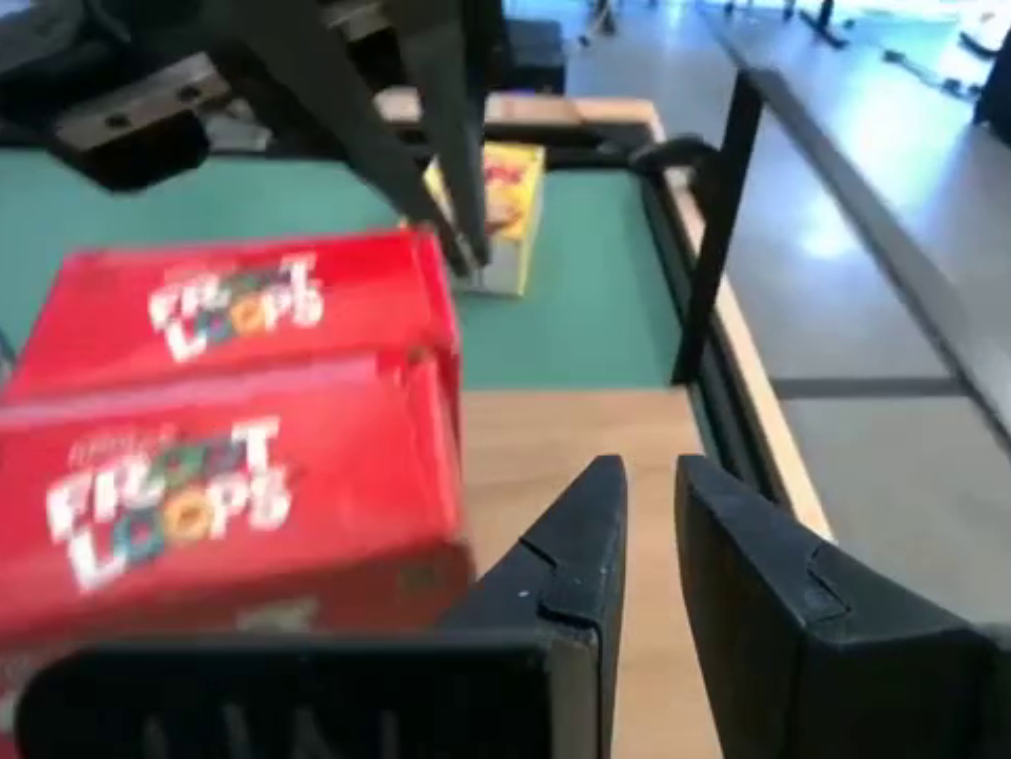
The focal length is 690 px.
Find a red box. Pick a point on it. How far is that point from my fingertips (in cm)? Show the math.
Where the fingertips would meet: pixel (665, 492), depth: about 10.9 cm
Red box: pixel (161, 315), depth: about 12.1 cm
Ahead = object depth - fingertip depth = 12.1 - 10.9 = 1.2 cm
Right of the fingertips: about -8.8 cm
Down from the fingertips: about -2.9 cm
Straight-line distance = sqrt(ahead^2 + right^2 + down^2) = sqrt(1.2^2 + (-8.8)^2 + (-2.9)^2) = 9.3 cm
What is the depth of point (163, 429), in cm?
10.1
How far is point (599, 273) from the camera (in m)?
0.444
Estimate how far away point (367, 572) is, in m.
0.094
